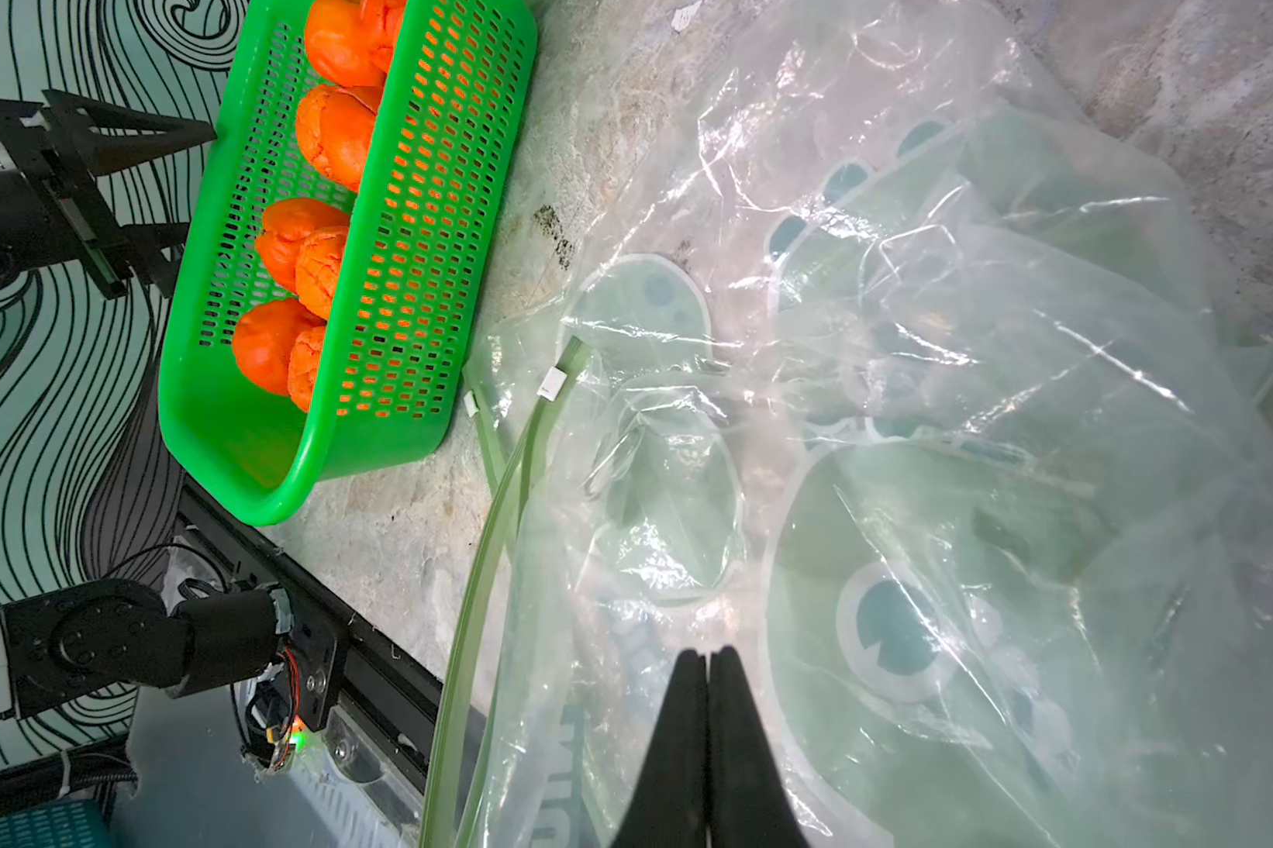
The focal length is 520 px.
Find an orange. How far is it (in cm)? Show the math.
Position in the image: (297, 216)
Endpoints: (266, 266), (319, 201)
Size in the image = √((319 - 266)² + (266 - 201)²) = 84 px
Physical size ≈ 5.6 cm
Distance = focal length · physical size / size in the image = 520 · 5.6 / 84 = 34.7 cm
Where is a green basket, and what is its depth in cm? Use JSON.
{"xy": [250, 446], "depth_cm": 36.8}
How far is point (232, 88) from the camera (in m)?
0.404
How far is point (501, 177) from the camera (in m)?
0.349
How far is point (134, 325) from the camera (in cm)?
54.1
